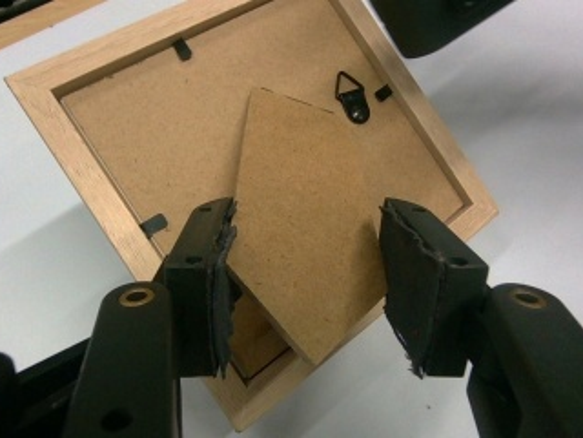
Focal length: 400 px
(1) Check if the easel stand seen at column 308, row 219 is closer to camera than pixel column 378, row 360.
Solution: Yes
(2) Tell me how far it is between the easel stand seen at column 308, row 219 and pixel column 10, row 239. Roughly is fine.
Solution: 0.16 metres
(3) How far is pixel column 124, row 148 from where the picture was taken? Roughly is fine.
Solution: 0.11 metres
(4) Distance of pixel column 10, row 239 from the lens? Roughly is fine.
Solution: 0.18 metres
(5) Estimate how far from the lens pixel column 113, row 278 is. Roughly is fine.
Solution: 0.17 metres
